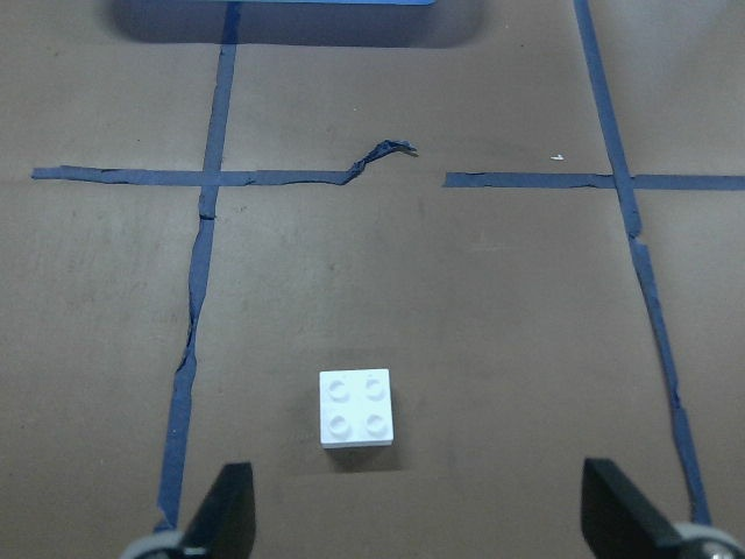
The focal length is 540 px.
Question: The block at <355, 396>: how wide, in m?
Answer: roughly 0.031 m

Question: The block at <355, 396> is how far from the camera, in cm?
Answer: roughly 24.1 cm

